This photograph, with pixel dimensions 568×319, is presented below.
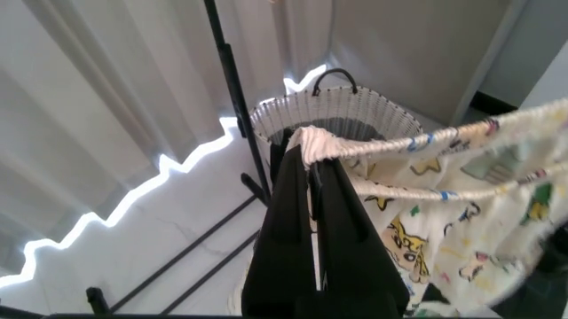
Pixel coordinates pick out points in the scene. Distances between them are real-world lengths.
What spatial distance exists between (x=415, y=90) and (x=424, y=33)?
0.273m

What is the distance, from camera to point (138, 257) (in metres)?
1.160

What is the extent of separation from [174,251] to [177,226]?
0.110 metres

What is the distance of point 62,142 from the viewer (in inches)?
40.63

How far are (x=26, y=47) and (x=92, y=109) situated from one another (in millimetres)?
259

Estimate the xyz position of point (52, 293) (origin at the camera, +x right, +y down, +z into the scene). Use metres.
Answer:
(-0.878, 0.511, 1.100)

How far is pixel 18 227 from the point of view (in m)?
1.111

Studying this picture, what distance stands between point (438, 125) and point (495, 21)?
19.78 inches

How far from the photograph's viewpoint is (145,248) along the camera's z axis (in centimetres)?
118.1

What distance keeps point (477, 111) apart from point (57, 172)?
1.872 meters

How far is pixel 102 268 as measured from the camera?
1.144 meters

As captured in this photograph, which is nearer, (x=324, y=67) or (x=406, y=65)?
(x=406, y=65)

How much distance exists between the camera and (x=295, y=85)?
170.8 cm

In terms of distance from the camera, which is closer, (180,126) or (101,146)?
(101,146)

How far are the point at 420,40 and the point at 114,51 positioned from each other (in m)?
1.219

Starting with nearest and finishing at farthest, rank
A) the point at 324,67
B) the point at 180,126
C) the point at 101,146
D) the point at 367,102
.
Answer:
1. the point at 367,102
2. the point at 101,146
3. the point at 180,126
4. the point at 324,67

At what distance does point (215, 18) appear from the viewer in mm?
603

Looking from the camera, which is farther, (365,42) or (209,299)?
(365,42)

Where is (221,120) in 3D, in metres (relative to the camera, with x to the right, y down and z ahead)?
(-0.315, -0.213, 1.513)

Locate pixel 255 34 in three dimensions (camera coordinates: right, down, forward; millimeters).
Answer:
(-120, -572, 1301)

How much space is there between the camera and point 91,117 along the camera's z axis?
3.410 feet

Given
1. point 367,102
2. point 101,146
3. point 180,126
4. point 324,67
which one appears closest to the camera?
point 367,102

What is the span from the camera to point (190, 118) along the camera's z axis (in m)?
1.339
